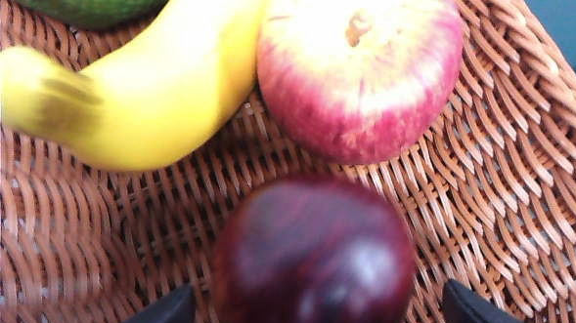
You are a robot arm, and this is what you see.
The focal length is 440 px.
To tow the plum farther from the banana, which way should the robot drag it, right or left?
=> Right
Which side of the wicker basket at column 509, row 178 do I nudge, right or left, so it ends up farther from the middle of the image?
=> Left
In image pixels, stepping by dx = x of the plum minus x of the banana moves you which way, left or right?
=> Right
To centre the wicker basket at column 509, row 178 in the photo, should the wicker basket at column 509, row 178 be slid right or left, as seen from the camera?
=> Left
